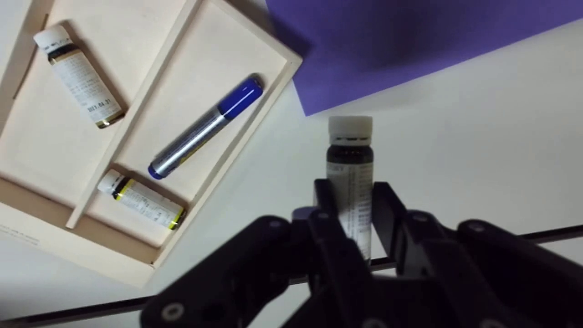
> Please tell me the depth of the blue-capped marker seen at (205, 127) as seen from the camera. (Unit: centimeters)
About 28.5 centimeters
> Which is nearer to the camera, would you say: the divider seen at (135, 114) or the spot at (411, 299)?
The spot at (411, 299)
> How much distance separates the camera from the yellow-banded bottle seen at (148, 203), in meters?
About 0.309 meters
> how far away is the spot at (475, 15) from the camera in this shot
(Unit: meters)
About 0.276 meters
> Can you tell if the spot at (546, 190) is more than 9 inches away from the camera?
Yes
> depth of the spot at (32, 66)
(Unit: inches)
About 10.6 inches
